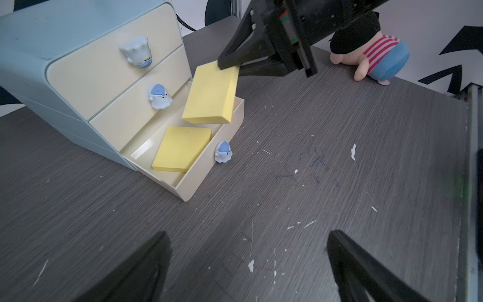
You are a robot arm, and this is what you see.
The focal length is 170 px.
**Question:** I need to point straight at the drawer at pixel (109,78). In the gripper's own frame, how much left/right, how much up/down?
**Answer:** 5.8 in left, then 2.6 in up.

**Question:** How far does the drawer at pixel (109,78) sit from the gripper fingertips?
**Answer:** Approx. 8.2 in.

